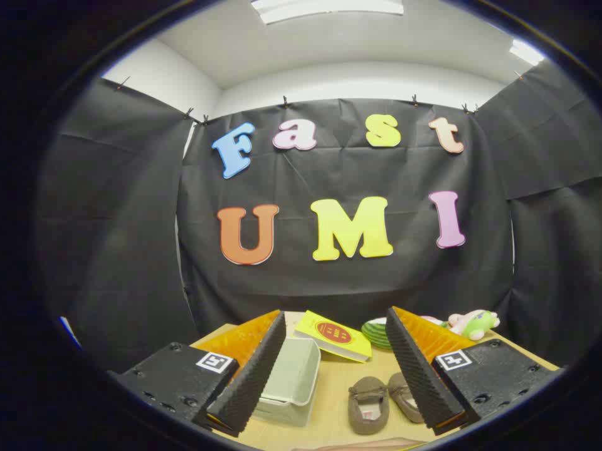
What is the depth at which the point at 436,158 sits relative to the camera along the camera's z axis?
2.927 ft

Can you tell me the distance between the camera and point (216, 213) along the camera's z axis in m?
1.08

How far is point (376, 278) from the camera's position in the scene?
83.3cm

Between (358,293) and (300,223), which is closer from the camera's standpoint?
(358,293)

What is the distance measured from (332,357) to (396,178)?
37.69 inches

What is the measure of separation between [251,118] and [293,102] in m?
0.32

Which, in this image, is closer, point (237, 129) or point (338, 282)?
point (338, 282)

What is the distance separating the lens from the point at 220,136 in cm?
125.0

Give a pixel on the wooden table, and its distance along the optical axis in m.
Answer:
[340, 384], 0.382 m

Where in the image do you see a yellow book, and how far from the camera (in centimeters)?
[334, 335], 56.2 centimeters

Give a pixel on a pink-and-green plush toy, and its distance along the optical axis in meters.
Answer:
[475, 324], 0.408 meters

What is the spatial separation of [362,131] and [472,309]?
1.28 m

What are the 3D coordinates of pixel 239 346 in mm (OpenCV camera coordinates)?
(-37, 75, 92)

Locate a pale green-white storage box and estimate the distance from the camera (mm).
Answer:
(293, 382), 397 mm

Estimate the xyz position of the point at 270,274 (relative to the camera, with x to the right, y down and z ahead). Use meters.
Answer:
(-0.147, 0.260, 0.929)

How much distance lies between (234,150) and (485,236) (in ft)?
5.12

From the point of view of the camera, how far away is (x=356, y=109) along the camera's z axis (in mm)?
1098

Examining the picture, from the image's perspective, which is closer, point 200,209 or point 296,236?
point 296,236

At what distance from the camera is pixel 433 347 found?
72 millimetres

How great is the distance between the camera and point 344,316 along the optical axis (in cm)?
82.1

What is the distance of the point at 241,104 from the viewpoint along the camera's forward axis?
1.47m
